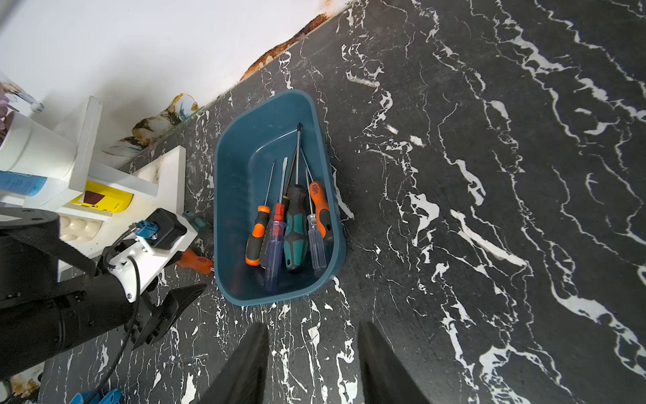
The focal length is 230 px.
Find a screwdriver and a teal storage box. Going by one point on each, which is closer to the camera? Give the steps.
Screwdriver: pixel (254, 243), depth ≈ 31.1 cm
Teal storage box: pixel (256, 142), depth ≈ 37.1 cm
Compare the depths: 31.1 < 37.1
Answer: screwdriver
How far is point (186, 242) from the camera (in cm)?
29.1
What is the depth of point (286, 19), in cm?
42.4
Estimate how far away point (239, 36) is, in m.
0.431
